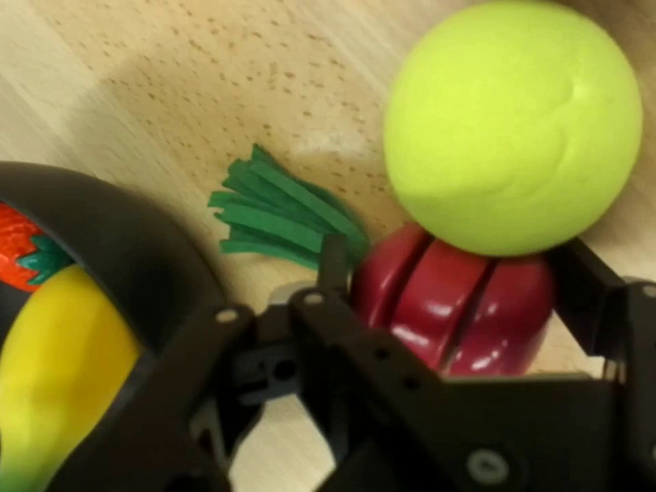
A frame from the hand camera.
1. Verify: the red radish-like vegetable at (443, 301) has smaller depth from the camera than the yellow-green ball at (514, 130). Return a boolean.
False
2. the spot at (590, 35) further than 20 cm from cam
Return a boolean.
False
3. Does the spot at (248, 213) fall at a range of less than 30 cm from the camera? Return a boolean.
True
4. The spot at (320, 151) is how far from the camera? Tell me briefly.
The distance between the lens and the spot at (320, 151) is 19.1 cm.
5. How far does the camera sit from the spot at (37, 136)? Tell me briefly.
The range from the camera to the spot at (37, 136) is 27.5 cm.
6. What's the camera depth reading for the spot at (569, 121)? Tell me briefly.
The camera is separated from the spot at (569, 121) by 10.4 cm.
